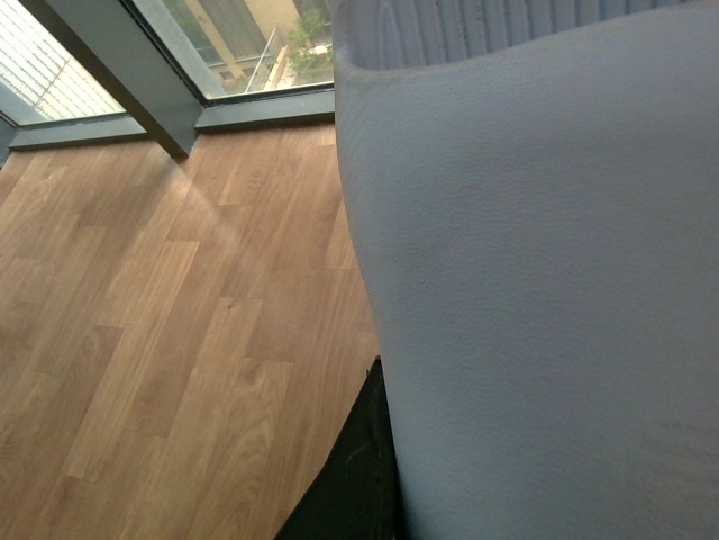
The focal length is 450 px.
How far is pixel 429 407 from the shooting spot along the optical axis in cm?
6.9

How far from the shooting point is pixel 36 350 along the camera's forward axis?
1.007m

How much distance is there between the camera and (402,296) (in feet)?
0.228

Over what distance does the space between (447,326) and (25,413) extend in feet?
3.759

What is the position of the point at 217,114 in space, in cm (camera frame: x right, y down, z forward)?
(-44.4, -50.6, 139.9)

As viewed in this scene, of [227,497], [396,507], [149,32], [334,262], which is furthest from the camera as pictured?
[149,32]

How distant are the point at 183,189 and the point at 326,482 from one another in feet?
3.830

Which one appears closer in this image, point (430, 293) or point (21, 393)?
point (430, 293)

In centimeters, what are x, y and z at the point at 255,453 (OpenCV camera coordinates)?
(-16.4, 28.1, 70.7)

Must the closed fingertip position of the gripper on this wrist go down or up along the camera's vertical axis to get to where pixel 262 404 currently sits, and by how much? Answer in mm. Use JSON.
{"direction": "down", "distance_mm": 193}

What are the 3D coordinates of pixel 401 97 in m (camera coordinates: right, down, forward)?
(0.006, -0.027, 0.068)

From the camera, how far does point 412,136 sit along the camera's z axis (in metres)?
0.067

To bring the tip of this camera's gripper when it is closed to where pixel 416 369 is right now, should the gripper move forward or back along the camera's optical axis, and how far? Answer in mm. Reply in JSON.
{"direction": "back", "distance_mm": 32}

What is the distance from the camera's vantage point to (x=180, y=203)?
109.3 centimetres

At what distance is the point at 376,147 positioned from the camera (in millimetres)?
70

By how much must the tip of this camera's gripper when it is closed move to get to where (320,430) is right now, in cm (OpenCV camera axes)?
(-6.8, 21.6, 58.9)

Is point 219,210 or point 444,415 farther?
point 219,210

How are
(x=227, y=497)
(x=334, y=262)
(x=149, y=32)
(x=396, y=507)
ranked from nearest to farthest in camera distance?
(x=396, y=507) → (x=227, y=497) → (x=334, y=262) → (x=149, y=32)

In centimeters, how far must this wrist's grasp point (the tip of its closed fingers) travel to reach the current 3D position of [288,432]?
65.7

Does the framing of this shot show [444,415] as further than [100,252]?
No

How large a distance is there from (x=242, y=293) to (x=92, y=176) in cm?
74.5

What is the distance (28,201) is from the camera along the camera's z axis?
4.383 ft

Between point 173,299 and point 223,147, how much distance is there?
560mm

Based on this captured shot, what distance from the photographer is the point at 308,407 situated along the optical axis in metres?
0.716

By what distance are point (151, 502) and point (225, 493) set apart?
0.473ft

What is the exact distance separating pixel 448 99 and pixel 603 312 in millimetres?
38

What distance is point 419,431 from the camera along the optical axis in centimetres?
7.1
